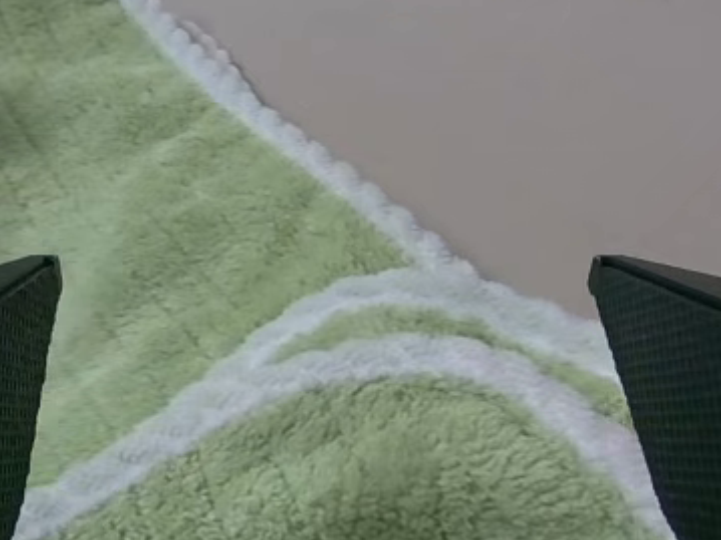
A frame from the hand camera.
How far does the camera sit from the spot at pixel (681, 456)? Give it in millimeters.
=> 89 mm.
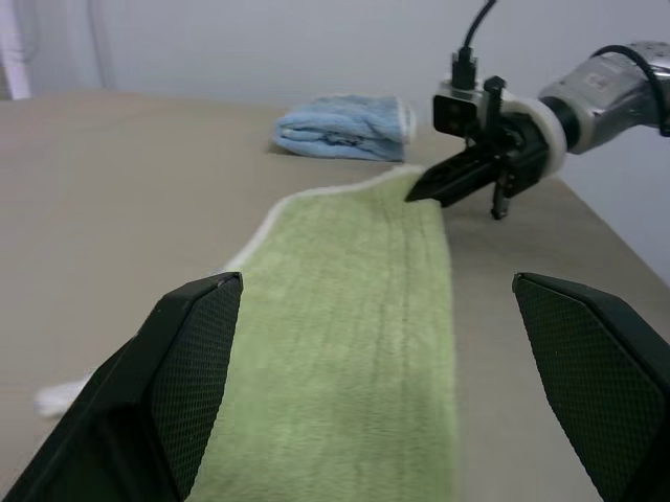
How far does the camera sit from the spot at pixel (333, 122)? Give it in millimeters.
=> 460 mm.
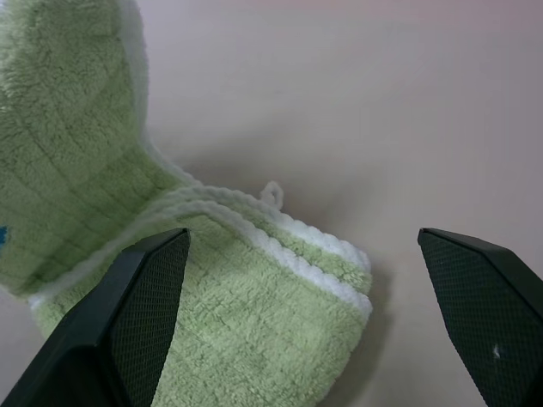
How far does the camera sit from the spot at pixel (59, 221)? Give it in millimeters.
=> 157 mm.
